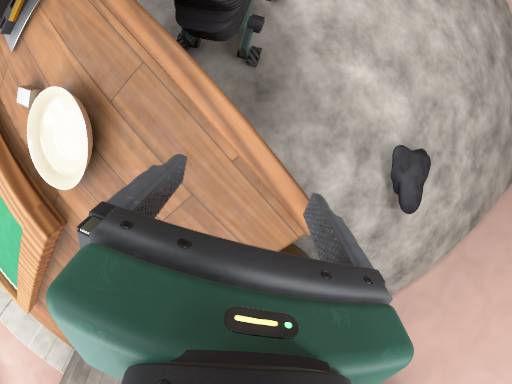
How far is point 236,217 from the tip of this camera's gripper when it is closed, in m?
0.33

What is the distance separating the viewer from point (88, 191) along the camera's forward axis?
0.48 meters

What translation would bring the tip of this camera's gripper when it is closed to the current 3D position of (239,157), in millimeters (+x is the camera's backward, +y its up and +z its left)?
(-267, 68, 28)

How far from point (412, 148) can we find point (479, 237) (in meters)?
1.62

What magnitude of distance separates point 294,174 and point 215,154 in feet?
3.23

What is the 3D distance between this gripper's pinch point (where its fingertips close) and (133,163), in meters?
0.39

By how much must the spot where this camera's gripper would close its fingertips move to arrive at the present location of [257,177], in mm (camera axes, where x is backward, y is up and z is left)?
(-286, 27, -10)

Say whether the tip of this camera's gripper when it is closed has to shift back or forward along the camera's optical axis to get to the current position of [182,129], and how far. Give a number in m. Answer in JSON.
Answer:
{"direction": "forward", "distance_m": 0.241}

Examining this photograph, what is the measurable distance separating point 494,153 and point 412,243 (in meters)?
1.39

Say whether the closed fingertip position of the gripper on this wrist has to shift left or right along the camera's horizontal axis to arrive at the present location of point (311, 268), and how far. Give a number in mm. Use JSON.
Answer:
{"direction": "right", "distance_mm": 27}

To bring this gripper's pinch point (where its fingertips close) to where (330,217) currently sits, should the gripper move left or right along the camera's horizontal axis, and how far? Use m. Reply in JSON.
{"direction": "right", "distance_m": 0.060}

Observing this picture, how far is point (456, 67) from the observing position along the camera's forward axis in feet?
3.29

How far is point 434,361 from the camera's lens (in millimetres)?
1060

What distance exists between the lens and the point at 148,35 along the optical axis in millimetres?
330

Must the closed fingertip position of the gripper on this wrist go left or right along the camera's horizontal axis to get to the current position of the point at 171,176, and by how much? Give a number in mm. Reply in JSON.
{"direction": "left", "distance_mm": 51}

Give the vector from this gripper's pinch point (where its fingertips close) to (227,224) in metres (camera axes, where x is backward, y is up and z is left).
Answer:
(-0.334, -0.082, 0.062)

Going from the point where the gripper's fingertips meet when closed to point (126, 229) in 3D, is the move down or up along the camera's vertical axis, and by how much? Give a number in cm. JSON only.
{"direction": "down", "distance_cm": 1.6}

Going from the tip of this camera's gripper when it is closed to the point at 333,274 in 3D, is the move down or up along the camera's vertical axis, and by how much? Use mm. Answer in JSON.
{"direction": "down", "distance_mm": 35}

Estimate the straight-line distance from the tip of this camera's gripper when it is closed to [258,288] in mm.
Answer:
130

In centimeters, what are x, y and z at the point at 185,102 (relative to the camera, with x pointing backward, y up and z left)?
(-40.4, 18.2, 14.3)
